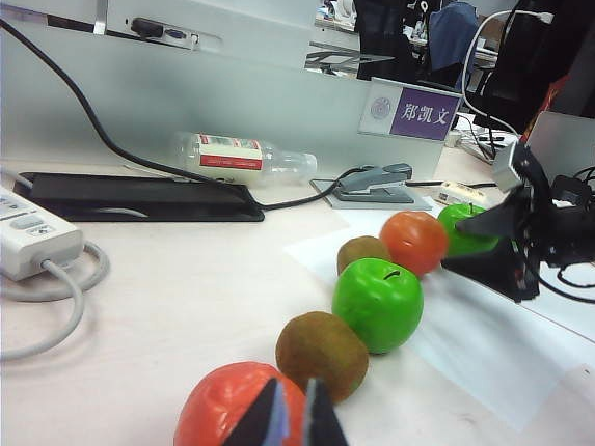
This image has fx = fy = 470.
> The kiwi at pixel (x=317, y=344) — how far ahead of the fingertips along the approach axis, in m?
About 0.183 m along the axis.
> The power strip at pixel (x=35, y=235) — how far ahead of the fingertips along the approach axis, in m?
About 0.252 m along the axis.
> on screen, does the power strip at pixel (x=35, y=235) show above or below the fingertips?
The power strip at pixel (x=35, y=235) appears above the fingertips in the shot.
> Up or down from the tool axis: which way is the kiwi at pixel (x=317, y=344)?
You'd move down.
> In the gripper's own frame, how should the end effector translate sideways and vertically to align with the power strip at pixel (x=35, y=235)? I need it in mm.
It's 239 mm left and 132 mm down.
